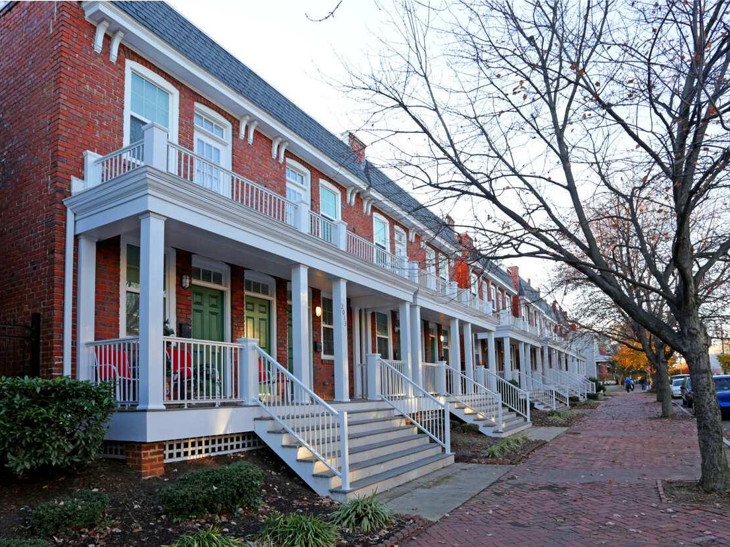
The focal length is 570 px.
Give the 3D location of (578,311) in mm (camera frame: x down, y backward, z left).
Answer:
(1529, -23204, -8637)

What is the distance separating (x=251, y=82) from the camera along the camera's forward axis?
12.4 metres

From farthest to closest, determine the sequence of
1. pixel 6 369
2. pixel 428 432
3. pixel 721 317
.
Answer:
pixel 721 317 → pixel 428 432 → pixel 6 369

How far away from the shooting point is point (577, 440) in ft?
48.3

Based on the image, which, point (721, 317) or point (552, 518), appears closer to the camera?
point (552, 518)

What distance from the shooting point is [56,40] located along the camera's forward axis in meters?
8.59

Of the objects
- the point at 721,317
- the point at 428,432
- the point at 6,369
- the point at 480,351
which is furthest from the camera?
the point at 480,351

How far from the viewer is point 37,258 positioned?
830 cm

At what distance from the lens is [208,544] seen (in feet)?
17.0

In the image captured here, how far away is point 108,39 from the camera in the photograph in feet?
30.3

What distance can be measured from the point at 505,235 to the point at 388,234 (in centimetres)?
1015

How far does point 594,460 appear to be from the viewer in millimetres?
11209

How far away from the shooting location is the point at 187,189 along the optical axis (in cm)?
796

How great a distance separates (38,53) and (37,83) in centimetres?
49

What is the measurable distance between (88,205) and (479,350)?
2190cm

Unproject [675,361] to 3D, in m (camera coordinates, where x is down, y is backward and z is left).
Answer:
(6.48, -42.07, -22.85)

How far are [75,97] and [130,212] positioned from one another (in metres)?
2.43

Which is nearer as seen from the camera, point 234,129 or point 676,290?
point 676,290

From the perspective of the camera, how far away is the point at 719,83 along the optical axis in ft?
21.4

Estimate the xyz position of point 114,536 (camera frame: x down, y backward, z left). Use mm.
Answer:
(2505, -5491, 2378)

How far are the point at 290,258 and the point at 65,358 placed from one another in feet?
12.6

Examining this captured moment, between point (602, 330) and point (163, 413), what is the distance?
20.9 meters

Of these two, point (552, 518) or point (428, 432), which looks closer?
point (552, 518)
